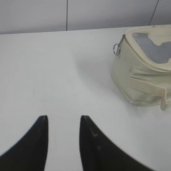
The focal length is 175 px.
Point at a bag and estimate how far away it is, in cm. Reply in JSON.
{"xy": [140, 75], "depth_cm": 38.7}
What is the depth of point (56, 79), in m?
0.53
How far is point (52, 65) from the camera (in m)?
0.58
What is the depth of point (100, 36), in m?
0.68
